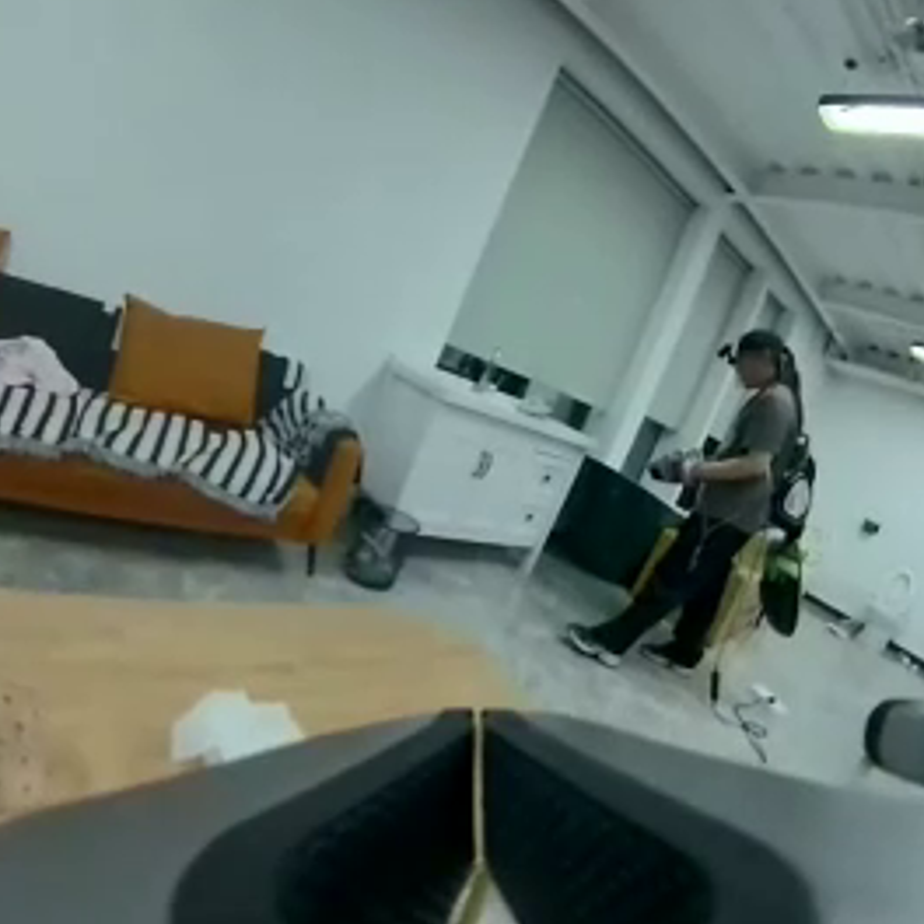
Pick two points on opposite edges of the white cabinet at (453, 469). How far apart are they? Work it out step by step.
Physical span ~ 66.5 cm
Edges: (424, 538), (485, 397)
Apparent span = sqrt((485 - 424)**2 + (538 - 397)**2) = 154 px
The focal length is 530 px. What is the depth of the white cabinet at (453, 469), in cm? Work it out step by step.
Depth = focal length * physical span / apparent span = 530 * 66.5 / 154 = 228.9 cm
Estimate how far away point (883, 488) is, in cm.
467.7
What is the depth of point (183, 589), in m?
1.444
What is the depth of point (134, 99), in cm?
142.5
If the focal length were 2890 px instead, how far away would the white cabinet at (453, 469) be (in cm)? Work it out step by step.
Depth = focal length * physical span / apparent span = 2890 * 66.5 / 154 = 1248.0 cm
